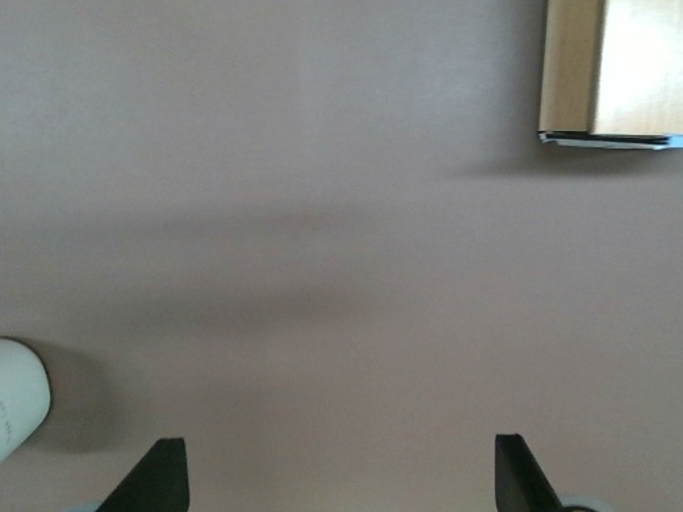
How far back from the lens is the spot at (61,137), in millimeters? About 586 millimeters.
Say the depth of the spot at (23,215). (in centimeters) About 61.0 centimeters.
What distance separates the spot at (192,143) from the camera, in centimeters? About 57.6 centimeters.
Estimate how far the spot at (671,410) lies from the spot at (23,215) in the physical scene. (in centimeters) About 79.3 centimeters.
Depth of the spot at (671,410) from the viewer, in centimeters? About 60.2 centimeters.
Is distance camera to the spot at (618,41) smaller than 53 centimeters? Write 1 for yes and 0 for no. 1
